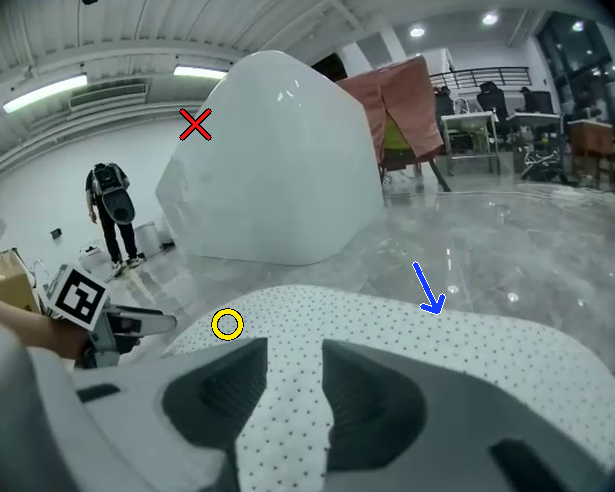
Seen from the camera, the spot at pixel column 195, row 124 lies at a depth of 47.0 centimetres.
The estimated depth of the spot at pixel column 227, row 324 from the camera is 28.7 centimetres.
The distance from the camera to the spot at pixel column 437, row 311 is 20.1 centimetres.
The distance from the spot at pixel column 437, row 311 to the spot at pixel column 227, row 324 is 34.2 centimetres.
